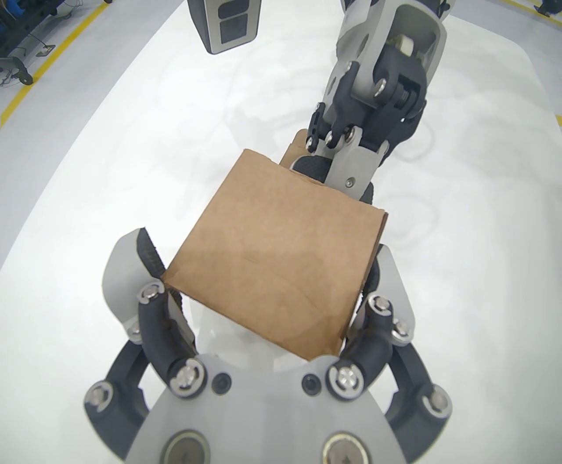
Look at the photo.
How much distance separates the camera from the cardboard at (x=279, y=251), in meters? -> 0.094 meters
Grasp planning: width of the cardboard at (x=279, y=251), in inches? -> 3.2 inches
